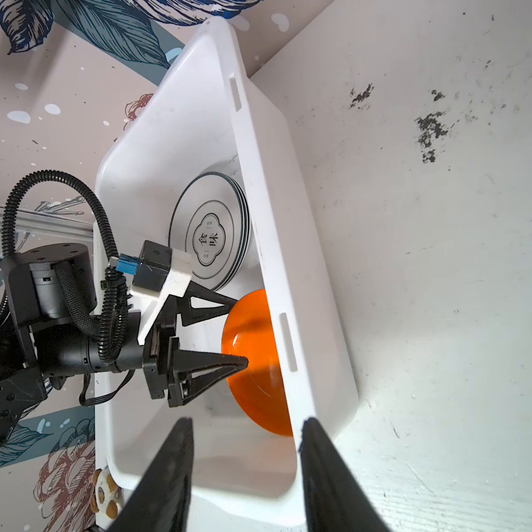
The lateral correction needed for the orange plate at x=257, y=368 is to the right.
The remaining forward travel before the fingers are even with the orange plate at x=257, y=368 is 219 mm.
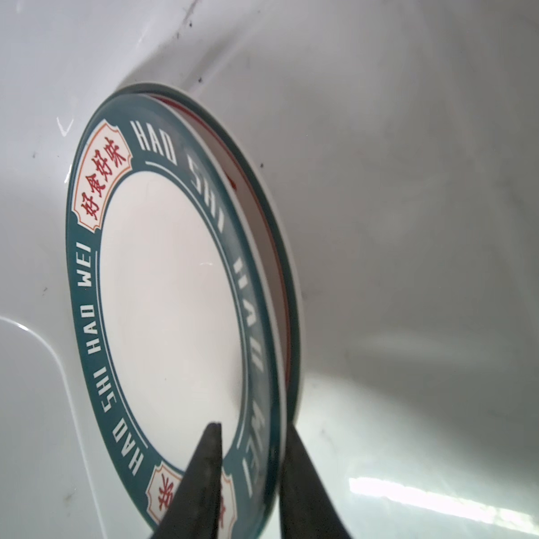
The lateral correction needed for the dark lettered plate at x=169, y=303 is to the left.
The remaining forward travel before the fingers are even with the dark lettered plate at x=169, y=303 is 56 mm.
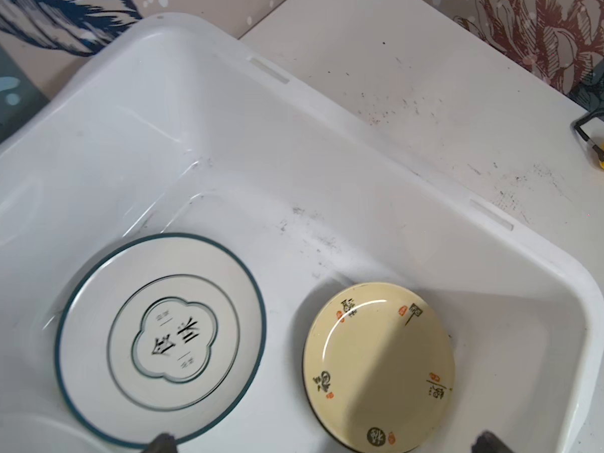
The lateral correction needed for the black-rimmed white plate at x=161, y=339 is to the left.
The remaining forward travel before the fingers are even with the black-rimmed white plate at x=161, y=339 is 193 mm.
